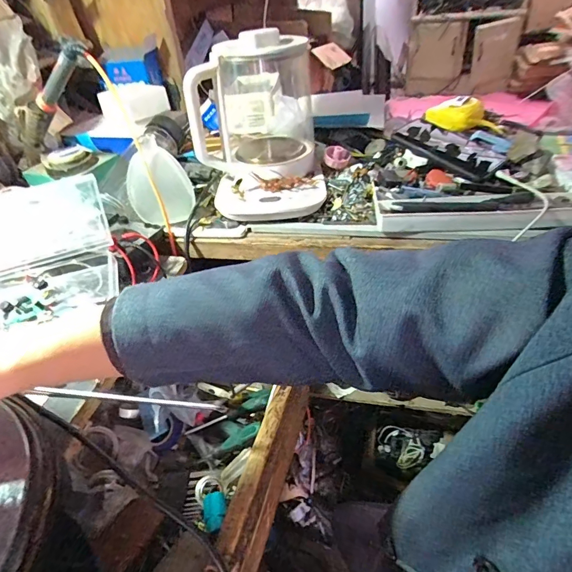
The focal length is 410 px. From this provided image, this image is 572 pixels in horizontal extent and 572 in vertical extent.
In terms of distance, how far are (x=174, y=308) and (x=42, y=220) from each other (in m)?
0.341

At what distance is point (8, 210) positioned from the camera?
526 mm

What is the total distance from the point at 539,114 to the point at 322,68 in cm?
123.2

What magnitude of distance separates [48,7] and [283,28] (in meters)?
1.116

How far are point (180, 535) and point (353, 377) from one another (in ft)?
1.058

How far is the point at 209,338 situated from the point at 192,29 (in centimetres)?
186.0

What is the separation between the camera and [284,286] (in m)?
0.304

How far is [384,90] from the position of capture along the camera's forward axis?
8.144 ft

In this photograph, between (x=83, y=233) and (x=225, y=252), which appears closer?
(x=83, y=233)

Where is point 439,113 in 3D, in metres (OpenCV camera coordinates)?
(0.262, -0.294, 0.704)

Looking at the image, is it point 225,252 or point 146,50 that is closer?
point 225,252

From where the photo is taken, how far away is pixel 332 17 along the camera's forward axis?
6.476ft

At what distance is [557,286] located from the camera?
0.774 feet

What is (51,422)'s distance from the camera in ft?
1.296

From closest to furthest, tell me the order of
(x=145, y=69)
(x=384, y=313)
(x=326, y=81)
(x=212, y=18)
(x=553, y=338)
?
(x=553, y=338), (x=384, y=313), (x=145, y=69), (x=212, y=18), (x=326, y=81)

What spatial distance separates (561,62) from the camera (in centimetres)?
225.5

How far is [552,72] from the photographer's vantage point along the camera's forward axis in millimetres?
2303

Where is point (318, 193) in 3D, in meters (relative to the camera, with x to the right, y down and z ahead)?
(0.049, -0.139, 0.620)

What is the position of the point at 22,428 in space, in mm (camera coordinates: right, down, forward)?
(-211, 114, 330)

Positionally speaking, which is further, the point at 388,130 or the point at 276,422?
the point at 388,130

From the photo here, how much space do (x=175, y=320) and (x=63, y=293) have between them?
0.879 feet

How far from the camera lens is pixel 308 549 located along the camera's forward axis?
3.383 ft

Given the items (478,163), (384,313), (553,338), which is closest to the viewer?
(553,338)
